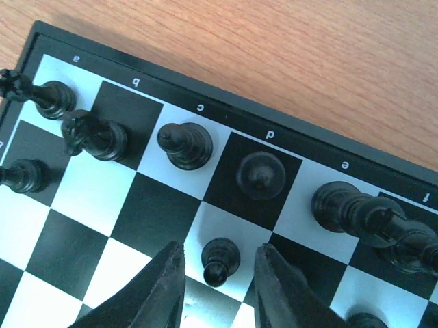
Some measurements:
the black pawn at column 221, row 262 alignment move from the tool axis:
Left by 1 mm, then down by 5 mm
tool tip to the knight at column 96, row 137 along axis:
23 mm
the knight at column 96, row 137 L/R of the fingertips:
Left
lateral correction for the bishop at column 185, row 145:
Left
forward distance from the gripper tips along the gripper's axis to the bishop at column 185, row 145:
10 mm
